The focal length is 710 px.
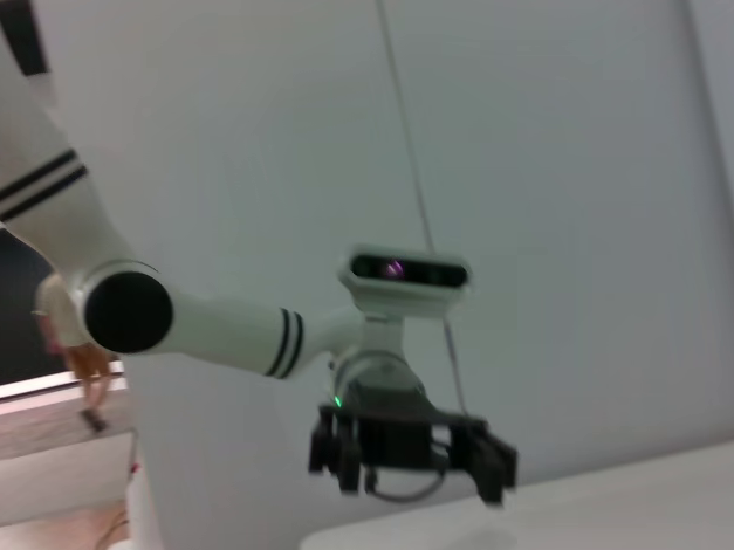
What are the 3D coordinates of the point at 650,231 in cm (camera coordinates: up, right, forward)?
(5.6, 35.9, 90.1)

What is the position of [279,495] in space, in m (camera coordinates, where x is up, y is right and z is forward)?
(-0.259, -0.103, 0.837)

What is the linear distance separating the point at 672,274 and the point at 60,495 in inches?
140.00

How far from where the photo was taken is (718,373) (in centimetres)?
90.9

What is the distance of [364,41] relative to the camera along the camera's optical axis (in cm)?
86.8

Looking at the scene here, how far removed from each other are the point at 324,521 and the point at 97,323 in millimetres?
459

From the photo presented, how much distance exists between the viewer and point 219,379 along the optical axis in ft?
2.734

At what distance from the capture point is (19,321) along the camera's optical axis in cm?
393.2

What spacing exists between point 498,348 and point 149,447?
433mm

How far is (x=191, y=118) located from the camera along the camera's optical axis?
2.811ft

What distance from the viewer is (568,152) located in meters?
0.891

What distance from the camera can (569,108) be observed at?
2.923 feet

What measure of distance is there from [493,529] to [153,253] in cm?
49.8

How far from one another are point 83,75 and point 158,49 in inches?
3.66

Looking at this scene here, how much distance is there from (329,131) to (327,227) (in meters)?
0.117

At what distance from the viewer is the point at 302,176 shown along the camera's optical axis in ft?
2.838

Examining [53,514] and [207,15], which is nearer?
[207,15]

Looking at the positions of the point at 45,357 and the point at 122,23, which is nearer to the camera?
the point at 122,23

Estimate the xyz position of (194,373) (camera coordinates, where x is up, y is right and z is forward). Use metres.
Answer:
(-0.116, -0.201, 0.832)

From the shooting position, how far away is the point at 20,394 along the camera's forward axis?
13.059ft

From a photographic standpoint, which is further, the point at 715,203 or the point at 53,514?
the point at 53,514
